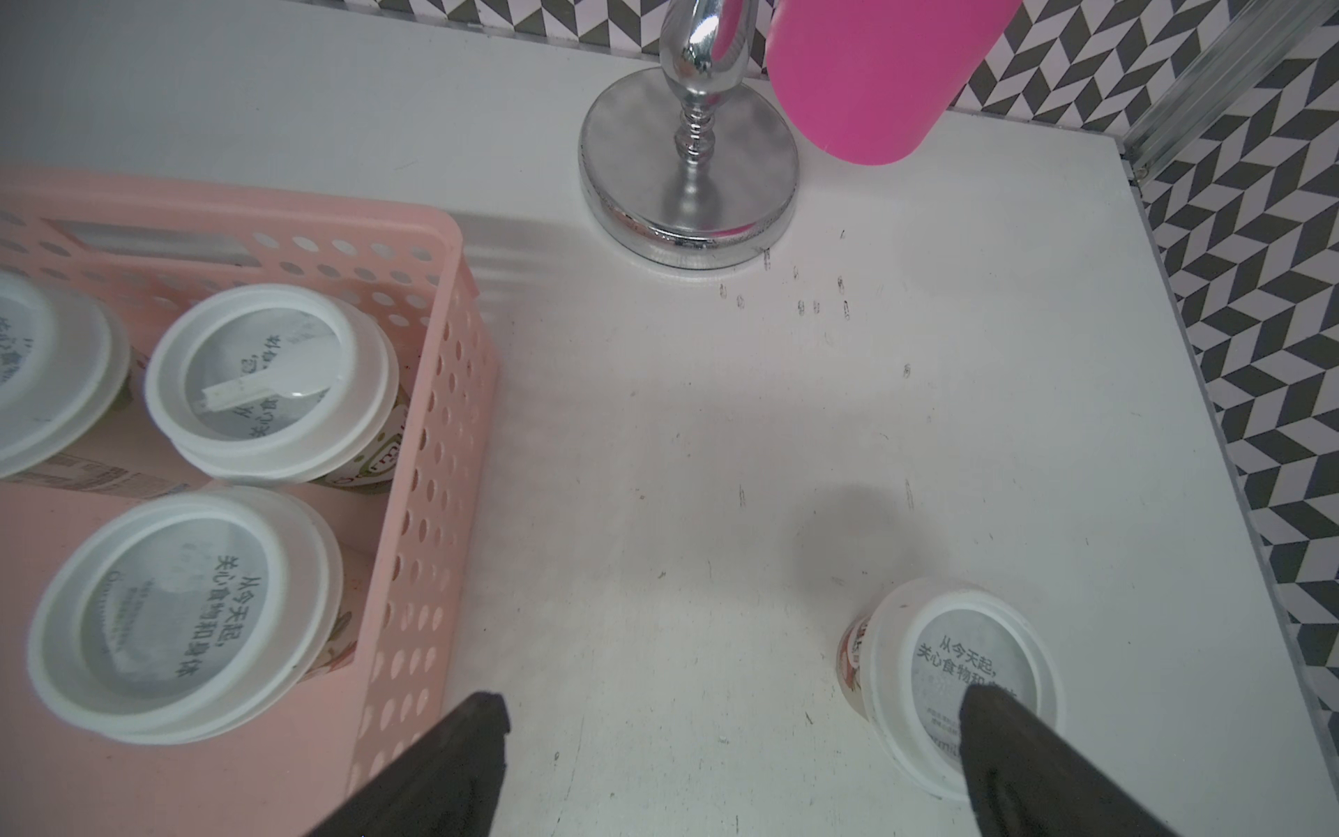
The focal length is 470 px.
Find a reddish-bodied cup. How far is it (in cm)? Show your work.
Location: (942, 653)
Edge pixels: (878, 731), (1029, 621)
Size in the image = sqrt((1029 - 878)**2 + (731 - 621)**2) = 187 px
Real size ~ 7.0 cm
Distance from the camera = focal length * real size / size in the image = 470 * 7.0 / 187 = 17.6 cm
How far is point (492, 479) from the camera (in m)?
0.24
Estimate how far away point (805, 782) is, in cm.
21.9
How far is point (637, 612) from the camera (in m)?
0.23
